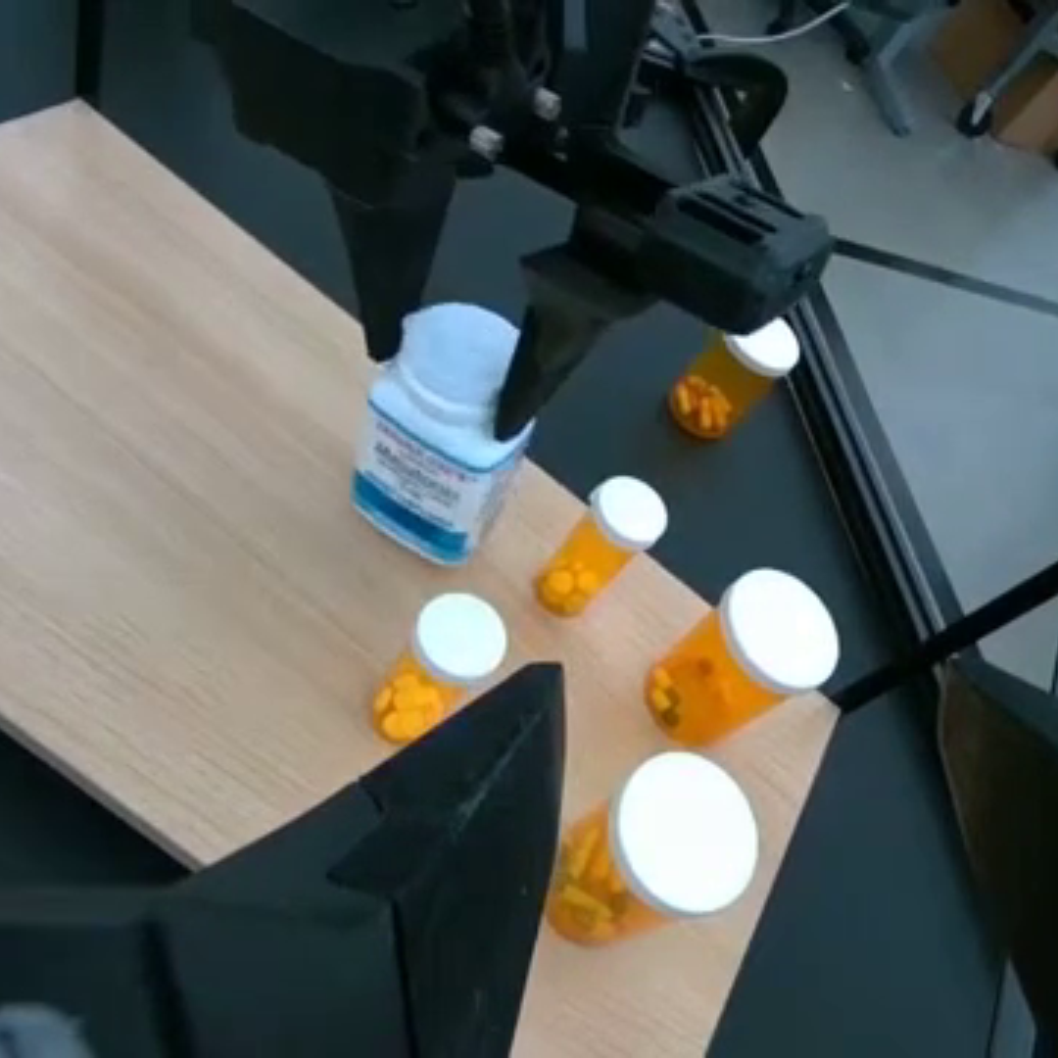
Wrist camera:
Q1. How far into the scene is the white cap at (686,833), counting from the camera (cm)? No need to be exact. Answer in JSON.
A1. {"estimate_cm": 26}

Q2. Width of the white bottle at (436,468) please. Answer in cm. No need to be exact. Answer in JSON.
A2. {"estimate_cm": 5}

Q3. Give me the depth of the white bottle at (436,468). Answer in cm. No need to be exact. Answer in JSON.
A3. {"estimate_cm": 30}

